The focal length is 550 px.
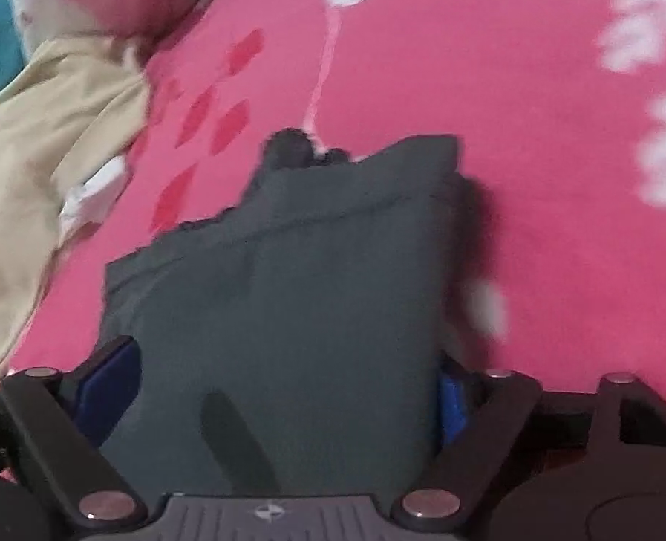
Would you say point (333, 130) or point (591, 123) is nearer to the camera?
point (591, 123)

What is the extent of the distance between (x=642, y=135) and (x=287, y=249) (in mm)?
102

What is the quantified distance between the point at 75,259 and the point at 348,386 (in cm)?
46.4

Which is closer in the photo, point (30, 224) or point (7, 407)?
point (7, 407)

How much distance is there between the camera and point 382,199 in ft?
0.445

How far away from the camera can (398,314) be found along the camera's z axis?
0.388 feet

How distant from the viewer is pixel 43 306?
51.5 centimetres

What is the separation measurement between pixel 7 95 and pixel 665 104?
722mm

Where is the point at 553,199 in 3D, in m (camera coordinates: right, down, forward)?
(0.062, -0.019, 0.147)

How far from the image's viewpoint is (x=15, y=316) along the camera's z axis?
53.3cm

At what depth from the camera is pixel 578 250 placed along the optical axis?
0.134 metres

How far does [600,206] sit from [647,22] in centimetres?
6.7

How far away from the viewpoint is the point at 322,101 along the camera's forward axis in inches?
11.23

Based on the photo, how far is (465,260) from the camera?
0.526 ft

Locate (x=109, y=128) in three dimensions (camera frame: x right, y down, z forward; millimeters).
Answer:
(-245, -155, 563)

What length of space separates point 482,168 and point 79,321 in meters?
0.353

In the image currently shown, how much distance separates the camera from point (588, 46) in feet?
0.519

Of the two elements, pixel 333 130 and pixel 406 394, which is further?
pixel 333 130

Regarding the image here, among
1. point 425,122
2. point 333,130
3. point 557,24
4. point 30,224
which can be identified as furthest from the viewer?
point 30,224

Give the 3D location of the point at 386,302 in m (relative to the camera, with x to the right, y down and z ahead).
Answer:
(0.012, 0.007, 0.121)

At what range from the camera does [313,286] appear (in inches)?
5.36

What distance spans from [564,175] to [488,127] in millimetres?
41

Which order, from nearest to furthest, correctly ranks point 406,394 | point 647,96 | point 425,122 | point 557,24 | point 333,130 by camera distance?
point 406,394
point 647,96
point 557,24
point 425,122
point 333,130
